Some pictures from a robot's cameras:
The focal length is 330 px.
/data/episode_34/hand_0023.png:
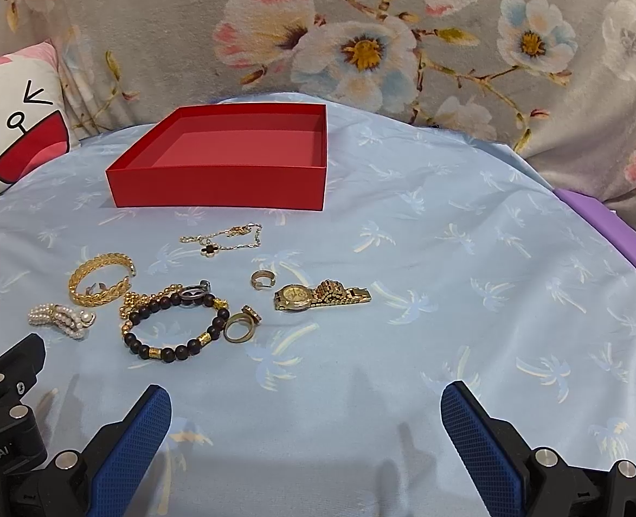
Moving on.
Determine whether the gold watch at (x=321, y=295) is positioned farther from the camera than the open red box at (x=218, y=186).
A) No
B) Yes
A) No
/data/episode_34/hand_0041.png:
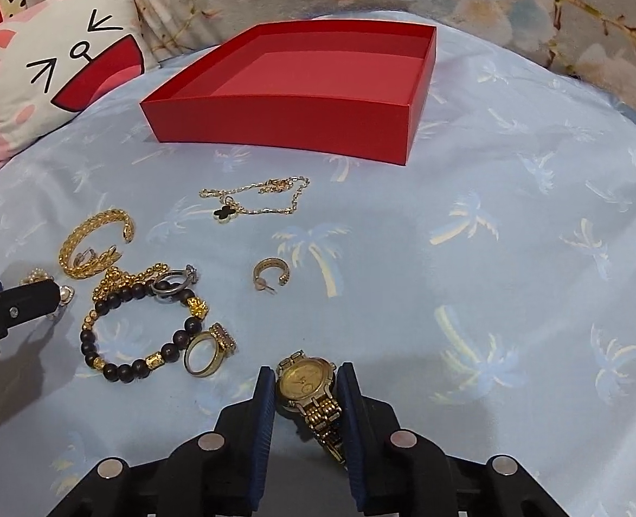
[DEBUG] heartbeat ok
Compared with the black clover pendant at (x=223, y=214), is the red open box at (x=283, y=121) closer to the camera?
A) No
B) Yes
A) No
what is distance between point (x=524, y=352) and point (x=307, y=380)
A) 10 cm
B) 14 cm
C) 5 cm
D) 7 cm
A) 10 cm
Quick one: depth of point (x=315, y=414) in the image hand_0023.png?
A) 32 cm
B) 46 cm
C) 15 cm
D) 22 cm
C) 15 cm
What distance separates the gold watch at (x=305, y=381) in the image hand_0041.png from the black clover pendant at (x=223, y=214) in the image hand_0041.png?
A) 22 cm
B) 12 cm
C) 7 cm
B) 12 cm
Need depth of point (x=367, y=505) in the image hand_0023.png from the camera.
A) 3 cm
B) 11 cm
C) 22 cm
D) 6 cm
B) 11 cm
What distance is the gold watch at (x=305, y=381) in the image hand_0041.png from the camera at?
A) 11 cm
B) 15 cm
A) 11 cm
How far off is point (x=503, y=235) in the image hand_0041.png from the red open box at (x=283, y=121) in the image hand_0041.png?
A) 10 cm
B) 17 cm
B) 17 cm
